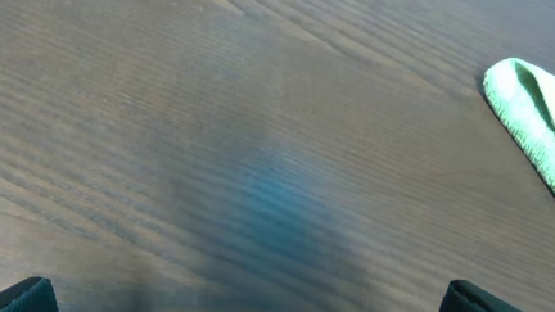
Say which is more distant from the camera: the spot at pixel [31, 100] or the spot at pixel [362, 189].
the spot at pixel [362, 189]

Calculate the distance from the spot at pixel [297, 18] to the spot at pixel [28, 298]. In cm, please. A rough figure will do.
27 cm

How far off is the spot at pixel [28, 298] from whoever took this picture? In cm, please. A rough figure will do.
8 cm

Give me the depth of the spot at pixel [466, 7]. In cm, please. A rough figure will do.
40 cm

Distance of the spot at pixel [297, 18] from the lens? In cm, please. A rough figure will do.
31 cm

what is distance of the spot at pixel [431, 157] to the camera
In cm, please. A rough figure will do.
28 cm

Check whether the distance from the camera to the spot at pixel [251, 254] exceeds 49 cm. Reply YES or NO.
NO

